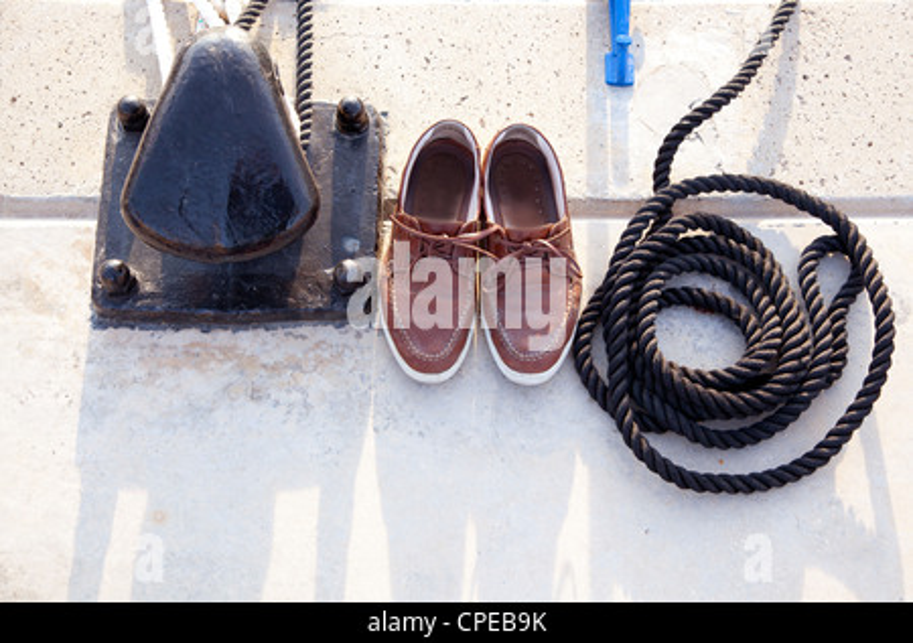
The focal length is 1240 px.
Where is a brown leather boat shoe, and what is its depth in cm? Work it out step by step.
Location: (433, 256)
Edge pixels: (423, 380), (447, 120)
Size in pixels = √((447 - 423)² + (380 - 120)²) = 261 px
Physical size ≈ 28.5 cm
Distance from the camera = focal length × physical size / size in pixels = 1240 × 28.5 / 261 = 135.4 cm
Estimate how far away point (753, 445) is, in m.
1.335
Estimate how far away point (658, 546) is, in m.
1.307
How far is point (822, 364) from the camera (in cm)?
131.4
